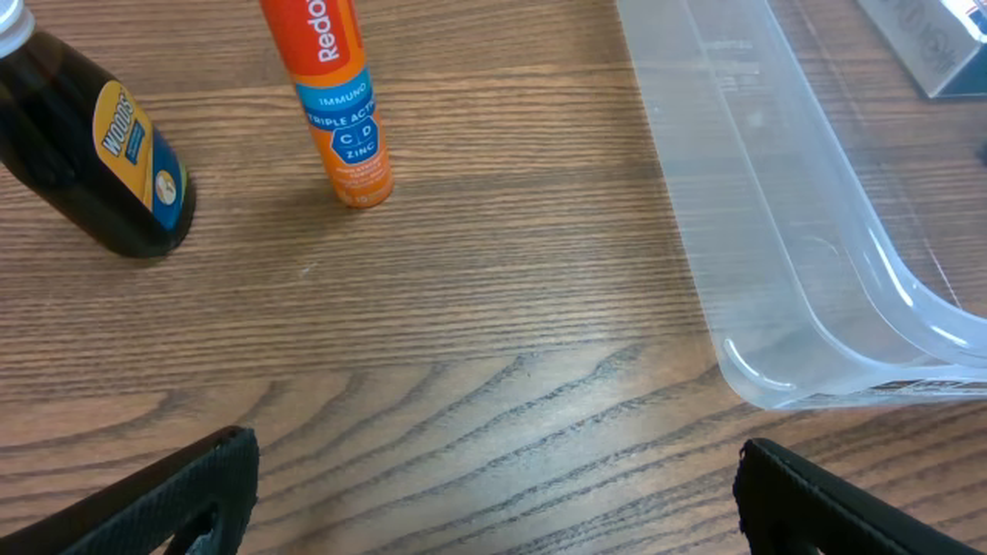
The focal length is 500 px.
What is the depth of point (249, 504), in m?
0.09
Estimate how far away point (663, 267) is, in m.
0.22
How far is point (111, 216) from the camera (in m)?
0.18
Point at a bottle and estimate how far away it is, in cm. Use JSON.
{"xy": [87, 153], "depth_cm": 16.4}
